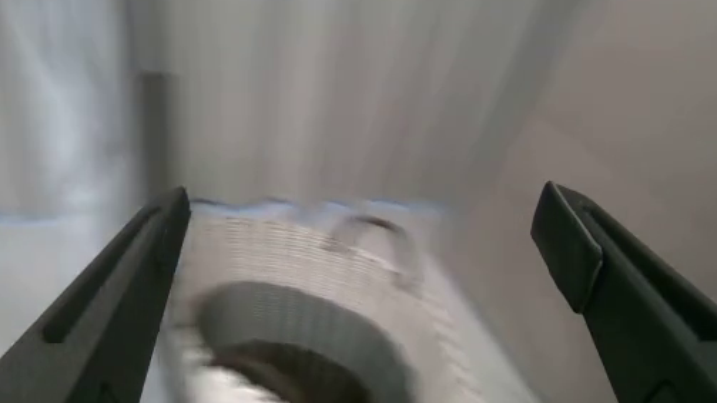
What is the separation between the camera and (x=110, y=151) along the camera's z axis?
45.78 inches

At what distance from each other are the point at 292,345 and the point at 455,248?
78.5cm

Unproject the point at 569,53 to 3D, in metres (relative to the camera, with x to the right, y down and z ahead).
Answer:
(0.519, -0.367, 1.177)

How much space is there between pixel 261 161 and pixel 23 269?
68.2 centimetres

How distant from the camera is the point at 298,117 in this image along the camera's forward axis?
4.291ft

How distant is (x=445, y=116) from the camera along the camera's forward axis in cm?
145.4

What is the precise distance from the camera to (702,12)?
90.5 cm

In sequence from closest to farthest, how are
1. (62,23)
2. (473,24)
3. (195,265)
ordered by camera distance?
(195,265) < (62,23) < (473,24)

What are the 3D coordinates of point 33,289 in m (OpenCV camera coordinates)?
(-0.795, 0.215, 1.056)

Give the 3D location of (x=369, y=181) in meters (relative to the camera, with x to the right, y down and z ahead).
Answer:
(0.032, -0.067, 1.522)

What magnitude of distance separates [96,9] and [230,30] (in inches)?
11.42

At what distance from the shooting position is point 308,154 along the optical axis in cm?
139.5

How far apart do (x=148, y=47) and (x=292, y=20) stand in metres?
0.347

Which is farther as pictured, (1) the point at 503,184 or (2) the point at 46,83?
(1) the point at 503,184

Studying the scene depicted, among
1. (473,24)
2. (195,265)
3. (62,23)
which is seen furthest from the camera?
(473,24)

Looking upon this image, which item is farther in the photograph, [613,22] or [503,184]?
[503,184]

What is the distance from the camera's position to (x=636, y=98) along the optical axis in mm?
1014

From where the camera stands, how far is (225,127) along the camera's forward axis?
1.248m

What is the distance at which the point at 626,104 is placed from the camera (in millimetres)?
1033

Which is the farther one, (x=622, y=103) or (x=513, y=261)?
(x=513, y=261)

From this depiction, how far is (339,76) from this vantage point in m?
1.234

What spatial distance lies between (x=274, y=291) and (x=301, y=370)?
18.9 centimetres

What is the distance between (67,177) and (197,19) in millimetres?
586
